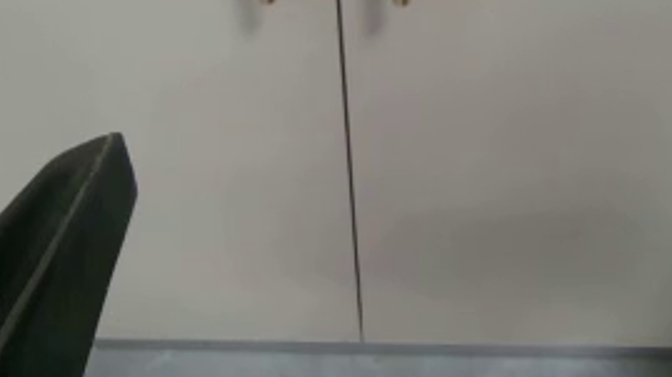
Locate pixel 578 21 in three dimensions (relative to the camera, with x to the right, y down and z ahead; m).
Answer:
(0.155, -0.107, 0.516)

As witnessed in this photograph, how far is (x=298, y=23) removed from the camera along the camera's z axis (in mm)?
528

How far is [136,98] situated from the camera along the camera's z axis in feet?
1.913

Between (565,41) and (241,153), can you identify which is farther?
(241,153)

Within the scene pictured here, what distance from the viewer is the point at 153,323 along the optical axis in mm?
799

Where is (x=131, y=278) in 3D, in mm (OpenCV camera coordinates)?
(-183, 80, 747)

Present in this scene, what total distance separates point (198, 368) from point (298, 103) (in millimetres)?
441

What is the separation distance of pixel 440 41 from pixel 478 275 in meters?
0.271

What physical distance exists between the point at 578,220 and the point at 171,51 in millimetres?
352

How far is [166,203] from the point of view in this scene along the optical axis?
26.30 inches

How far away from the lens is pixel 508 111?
0.578 meters

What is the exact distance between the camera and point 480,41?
20.94 inches

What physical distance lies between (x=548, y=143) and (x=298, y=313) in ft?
1.009

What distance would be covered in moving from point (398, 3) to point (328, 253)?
28.5 cm

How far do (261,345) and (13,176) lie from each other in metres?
0.373

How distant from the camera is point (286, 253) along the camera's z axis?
714mm

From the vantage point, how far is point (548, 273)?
725 millimetres

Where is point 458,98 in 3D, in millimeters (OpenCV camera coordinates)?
(86, -64, 572)

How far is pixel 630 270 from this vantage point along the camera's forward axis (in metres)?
0.717
